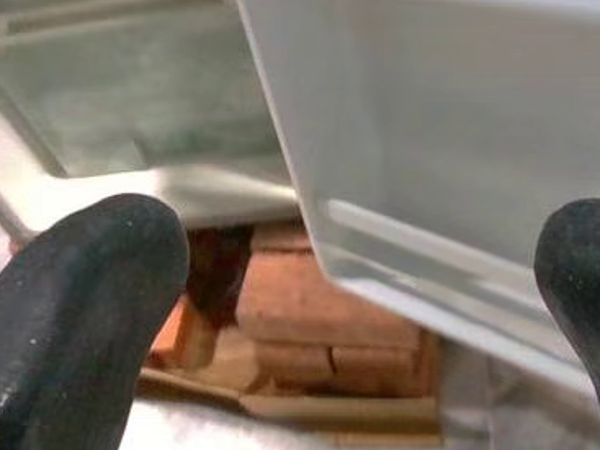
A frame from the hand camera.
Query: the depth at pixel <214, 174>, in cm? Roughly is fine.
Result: Looks like 86 cm.
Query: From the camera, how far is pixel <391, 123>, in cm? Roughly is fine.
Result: Depth: 54 cm.
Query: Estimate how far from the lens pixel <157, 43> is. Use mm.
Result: Close to 743 mm.
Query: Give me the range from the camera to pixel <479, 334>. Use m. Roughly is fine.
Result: About 0.57 m from the camera.
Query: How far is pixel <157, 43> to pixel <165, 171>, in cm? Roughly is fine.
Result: My estimate is 19 cm.
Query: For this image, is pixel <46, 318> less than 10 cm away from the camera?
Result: yes
